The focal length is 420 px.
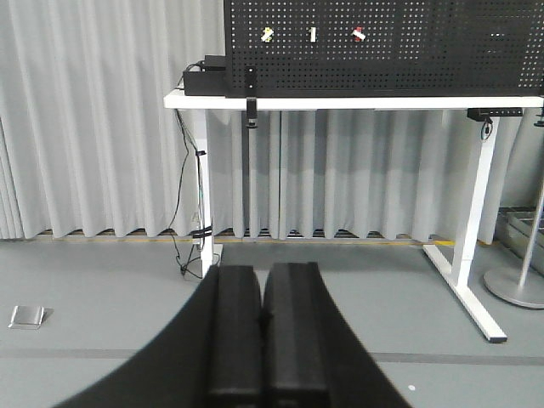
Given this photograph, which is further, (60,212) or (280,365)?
(60,212)

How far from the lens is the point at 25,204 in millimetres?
2052

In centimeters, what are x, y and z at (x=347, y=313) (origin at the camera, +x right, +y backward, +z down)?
(32.3, -159.5, 48.5)

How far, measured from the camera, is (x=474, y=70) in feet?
4.003

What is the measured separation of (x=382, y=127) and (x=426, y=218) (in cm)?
52.2

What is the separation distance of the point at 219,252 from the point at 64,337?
2.486 feet

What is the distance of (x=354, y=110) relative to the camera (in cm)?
192.7

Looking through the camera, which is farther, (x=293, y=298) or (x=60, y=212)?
(x=60, y=212)

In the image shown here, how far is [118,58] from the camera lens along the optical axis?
1889mm

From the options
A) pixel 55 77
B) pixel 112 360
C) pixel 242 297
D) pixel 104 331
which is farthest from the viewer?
pixel 55 77

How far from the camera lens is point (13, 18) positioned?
181.1 cm

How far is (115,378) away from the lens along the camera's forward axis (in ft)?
0.229

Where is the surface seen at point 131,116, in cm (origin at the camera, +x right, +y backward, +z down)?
(-60.6, -194.7, -32.2)

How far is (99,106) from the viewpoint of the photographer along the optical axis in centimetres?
192.7

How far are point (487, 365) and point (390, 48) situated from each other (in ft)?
3.452

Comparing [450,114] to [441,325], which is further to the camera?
[450,114]

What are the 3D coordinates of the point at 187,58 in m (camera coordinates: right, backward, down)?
(-0.340, -1.912, -0.580)

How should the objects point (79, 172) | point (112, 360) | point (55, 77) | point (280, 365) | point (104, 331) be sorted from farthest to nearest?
point (79, 172) > point (55, 77) > point (104, 331) > point (112, 360) > point (280, 365)

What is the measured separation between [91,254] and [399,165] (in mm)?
1532

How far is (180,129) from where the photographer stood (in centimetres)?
195.7

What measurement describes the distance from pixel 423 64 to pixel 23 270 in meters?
1.801

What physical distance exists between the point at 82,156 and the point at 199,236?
0.819 metres

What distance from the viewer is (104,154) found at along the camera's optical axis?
200.2 cm
